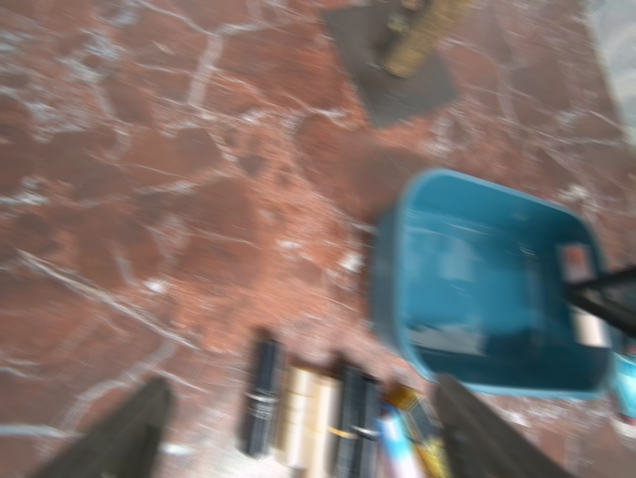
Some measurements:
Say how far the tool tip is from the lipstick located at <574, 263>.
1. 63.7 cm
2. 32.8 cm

2. 32.8 cm

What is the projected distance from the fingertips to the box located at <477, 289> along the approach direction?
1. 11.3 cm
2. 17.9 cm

2. 17.9 cm

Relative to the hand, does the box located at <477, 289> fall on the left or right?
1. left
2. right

2. right

